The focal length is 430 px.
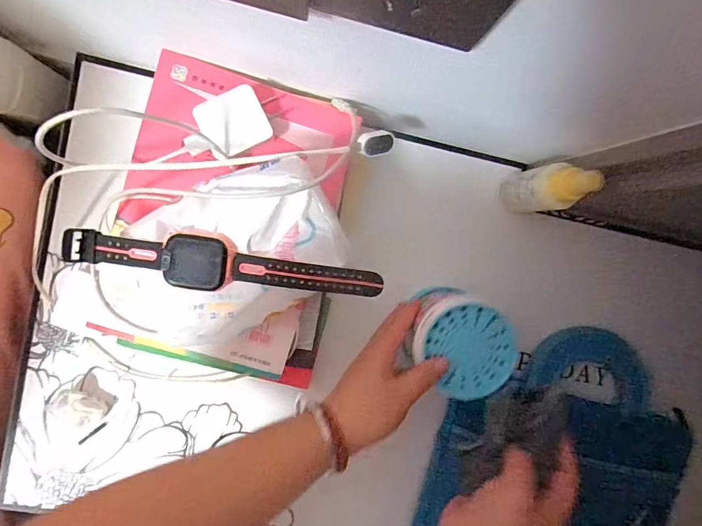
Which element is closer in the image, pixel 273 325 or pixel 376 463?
pixel 273 325

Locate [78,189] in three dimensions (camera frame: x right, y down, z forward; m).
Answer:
(-0.256, -0.069, 0.401)

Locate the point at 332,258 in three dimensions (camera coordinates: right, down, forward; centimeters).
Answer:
(-1.4, -0.3, 31.4)

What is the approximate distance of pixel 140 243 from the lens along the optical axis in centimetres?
31.4

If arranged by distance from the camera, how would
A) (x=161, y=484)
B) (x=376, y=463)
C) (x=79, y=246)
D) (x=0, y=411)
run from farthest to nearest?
(x=376, y=463)
(x=0, y=411)
(x=79, y=246)
(x=161, y=484)

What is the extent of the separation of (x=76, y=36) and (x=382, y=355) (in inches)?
15.77

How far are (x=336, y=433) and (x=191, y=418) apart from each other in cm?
19.4

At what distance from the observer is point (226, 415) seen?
1.424ft

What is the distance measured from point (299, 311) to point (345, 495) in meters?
0.293

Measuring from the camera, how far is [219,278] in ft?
1.003

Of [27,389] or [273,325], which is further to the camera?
[27,389]

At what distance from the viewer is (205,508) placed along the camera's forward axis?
0.910ft

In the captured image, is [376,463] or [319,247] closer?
[319,247]

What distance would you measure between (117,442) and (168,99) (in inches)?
13.15

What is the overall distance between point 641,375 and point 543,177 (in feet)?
0.919

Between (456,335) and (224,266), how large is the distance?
0.664 feet

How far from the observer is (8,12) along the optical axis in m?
0.344

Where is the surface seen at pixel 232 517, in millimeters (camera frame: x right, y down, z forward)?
(-80, 171, 286)

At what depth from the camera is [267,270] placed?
0.314 metres

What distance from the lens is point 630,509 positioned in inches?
18.13

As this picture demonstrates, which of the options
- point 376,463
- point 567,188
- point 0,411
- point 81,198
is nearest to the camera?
point 567,188

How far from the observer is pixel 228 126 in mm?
334

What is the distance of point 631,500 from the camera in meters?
0.463
